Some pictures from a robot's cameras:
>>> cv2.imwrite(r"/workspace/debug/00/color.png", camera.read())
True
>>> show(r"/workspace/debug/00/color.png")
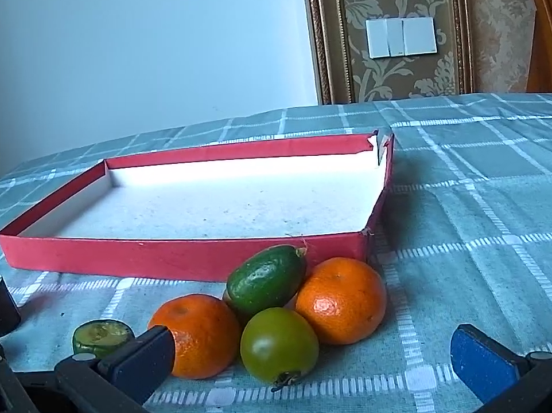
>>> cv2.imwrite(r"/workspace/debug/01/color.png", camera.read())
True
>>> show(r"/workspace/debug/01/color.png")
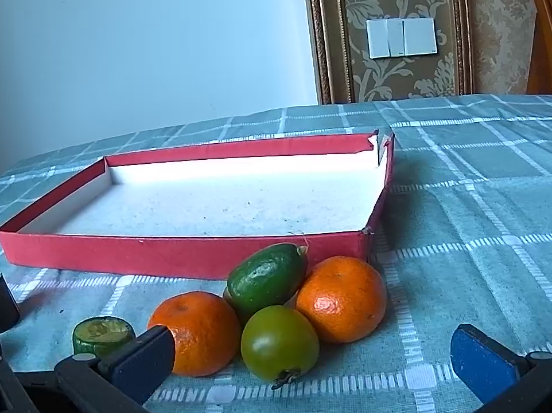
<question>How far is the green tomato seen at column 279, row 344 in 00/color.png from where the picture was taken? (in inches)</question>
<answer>7 inches</answer>
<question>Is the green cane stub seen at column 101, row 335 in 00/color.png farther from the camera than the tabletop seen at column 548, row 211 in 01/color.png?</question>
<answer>no</answer>
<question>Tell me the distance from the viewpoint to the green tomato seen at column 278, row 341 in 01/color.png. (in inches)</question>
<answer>7 inches</answer>
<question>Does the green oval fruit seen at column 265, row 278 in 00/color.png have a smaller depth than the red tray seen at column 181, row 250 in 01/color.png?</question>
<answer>yes</answer>
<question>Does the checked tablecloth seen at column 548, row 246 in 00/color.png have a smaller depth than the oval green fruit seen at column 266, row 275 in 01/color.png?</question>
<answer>no</answer>
